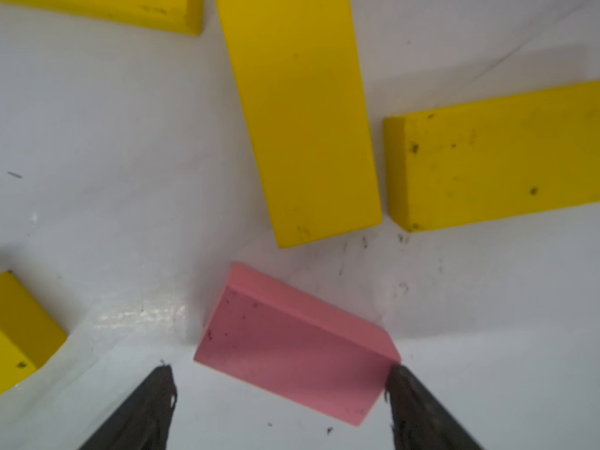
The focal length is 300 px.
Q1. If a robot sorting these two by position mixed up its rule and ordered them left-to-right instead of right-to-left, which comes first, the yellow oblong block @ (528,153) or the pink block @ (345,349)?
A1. The pink block.

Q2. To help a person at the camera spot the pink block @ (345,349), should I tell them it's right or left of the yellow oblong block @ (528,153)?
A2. Left.

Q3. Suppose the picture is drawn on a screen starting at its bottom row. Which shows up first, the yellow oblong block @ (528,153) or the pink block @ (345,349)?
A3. The pink block.

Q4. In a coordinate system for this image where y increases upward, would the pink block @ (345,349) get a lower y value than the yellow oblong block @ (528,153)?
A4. Yes.

